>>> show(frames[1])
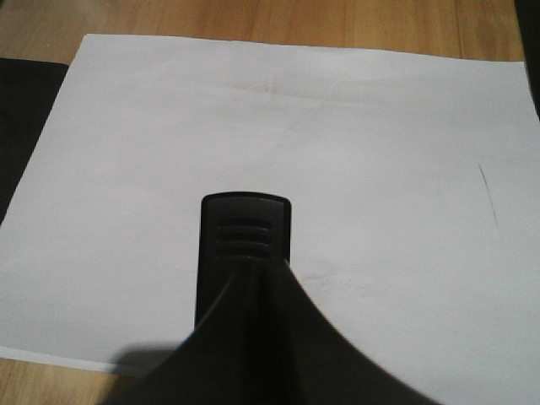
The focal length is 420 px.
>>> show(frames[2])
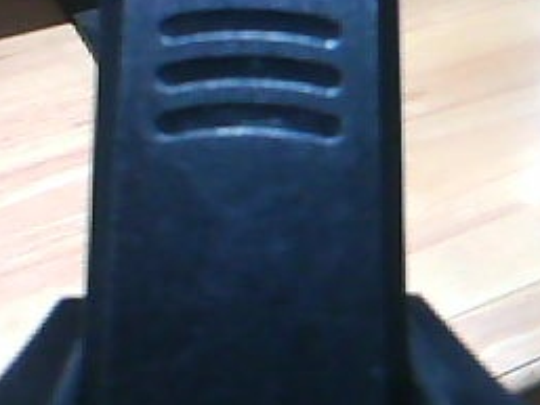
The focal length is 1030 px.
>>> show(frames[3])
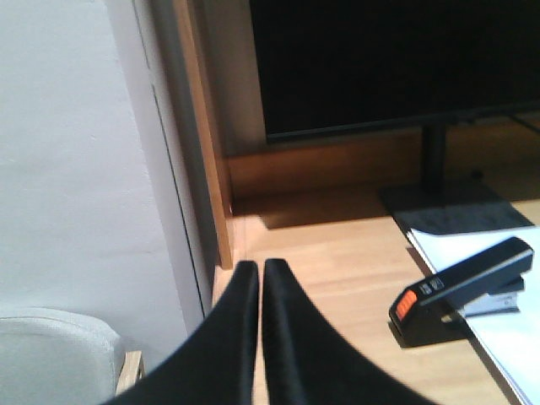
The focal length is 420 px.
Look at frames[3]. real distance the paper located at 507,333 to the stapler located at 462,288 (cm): 5.9
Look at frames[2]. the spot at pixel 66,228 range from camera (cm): 55.4
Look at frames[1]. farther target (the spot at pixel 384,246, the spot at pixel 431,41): spot at pixel 431,41
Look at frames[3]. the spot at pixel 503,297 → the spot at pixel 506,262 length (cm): 4.4
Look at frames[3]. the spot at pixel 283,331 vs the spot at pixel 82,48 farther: spot at pixel 82,48
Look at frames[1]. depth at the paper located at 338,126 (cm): 25.0
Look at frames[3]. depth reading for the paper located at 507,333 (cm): 39.4
